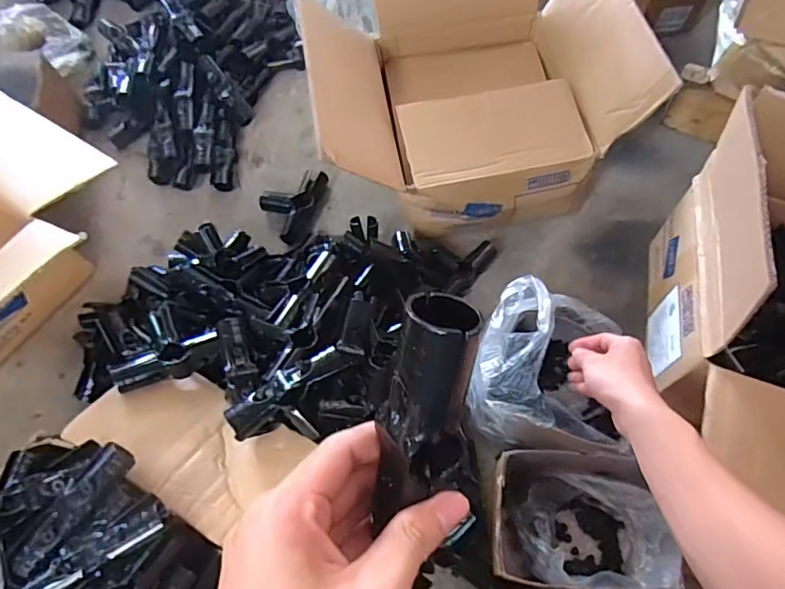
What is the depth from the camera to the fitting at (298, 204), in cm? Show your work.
Opposite edges: (259, 207), (328, 179)
True span parallel to the image plane ≈ 12.0 cm
Apparent span = √((328 − 259)² + (207 − 179)²) = 74 px
Focal length ≈ 530 px
Depth = focal length × true span ÷ apparent span = 530 × 12.0 ÷ 74 = 85.9 cm
